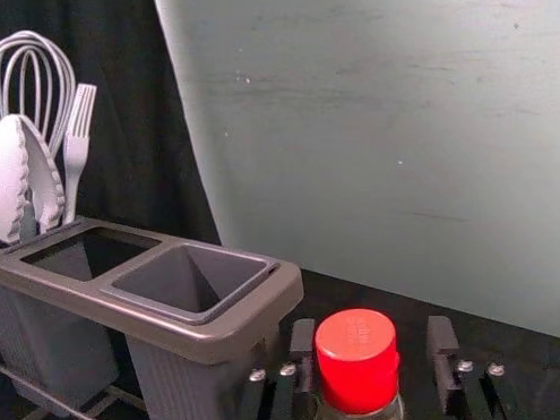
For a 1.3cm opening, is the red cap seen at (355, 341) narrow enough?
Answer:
nope
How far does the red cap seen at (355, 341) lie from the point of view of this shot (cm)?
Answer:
14.4cm
